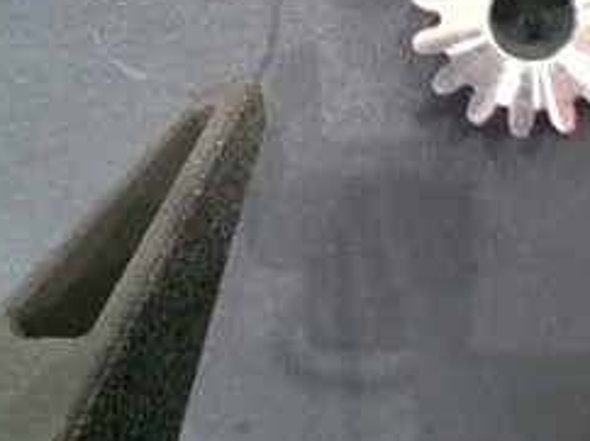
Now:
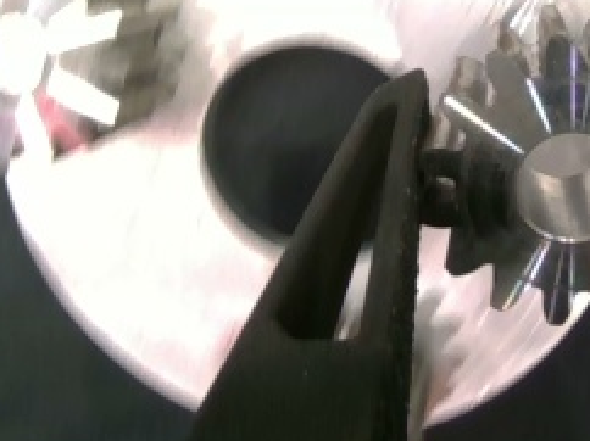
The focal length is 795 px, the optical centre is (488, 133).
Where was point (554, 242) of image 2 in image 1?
moved
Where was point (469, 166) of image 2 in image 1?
moved
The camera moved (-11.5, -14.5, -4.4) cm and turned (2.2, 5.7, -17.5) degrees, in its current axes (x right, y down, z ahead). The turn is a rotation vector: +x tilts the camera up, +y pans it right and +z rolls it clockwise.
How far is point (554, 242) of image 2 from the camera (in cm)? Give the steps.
Match in image 1: it moved, so can't triangulate
Estimated depth ≈ 10.4 cm
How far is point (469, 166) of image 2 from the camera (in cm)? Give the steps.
Match in image 1: it moved, so can't triangulate
Estimated depth ≈ 10.4 cm
